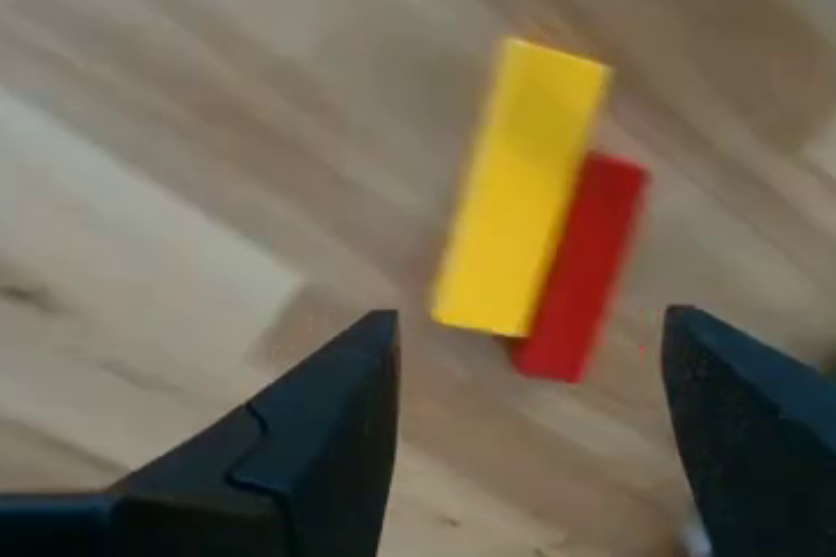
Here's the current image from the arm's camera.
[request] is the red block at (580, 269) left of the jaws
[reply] Nope.
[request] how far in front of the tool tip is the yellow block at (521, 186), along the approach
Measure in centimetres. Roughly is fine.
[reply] 12 centimeters.
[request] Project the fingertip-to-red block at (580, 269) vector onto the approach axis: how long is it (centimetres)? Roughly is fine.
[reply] 12 centimeters.
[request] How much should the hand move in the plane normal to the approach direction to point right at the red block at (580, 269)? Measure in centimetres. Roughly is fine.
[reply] 2 centimeters right, 5 centimeters down.
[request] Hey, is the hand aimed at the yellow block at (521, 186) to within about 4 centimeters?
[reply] Yep.
